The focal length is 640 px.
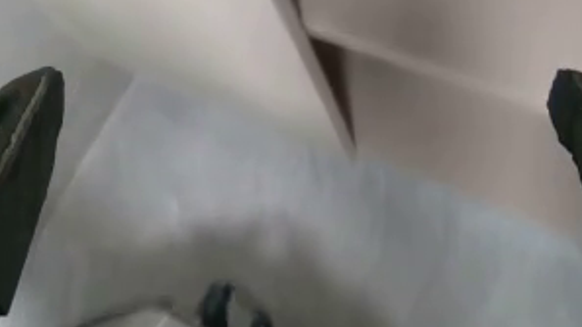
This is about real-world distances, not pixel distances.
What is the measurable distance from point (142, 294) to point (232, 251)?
6.03 inches

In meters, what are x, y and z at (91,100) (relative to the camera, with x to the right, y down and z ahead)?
(-0.324, -0.102, 1.020)

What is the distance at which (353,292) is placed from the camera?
2.943 feet

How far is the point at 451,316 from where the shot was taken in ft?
2.815

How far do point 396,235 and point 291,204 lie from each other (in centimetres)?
15.9

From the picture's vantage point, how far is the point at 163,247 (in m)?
0.989

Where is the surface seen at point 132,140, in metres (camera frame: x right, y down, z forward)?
(-0.265, -0.040, 1.059)

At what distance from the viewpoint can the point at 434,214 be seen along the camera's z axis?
90.2cm

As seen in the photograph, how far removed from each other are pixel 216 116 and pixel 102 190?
0.732ft

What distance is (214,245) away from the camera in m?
0.969

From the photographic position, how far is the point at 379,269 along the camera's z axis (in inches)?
35.38

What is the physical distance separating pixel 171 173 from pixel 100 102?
169 millimetres

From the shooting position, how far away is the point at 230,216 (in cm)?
97.6

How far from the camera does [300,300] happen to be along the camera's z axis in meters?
0.913

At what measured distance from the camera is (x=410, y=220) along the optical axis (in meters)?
0.907

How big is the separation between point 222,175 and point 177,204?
0.084m

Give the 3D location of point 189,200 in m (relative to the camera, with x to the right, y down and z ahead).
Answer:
(-0.159, 0.056, 1.001)

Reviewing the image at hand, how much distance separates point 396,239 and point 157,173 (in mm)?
390
